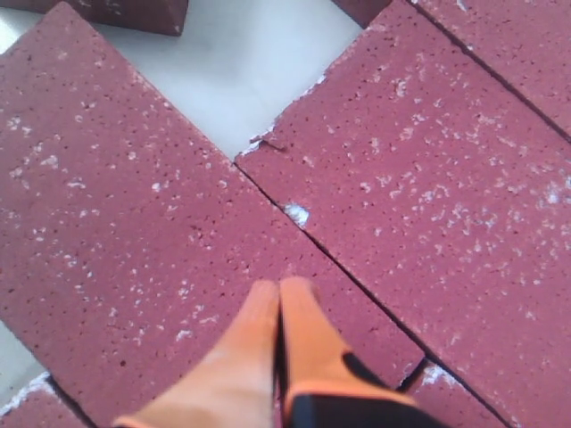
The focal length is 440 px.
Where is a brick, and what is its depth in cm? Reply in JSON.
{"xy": [431, 182], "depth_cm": 20.7}
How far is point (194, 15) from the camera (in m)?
0.270
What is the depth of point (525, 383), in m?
0.193
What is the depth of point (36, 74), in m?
0.209
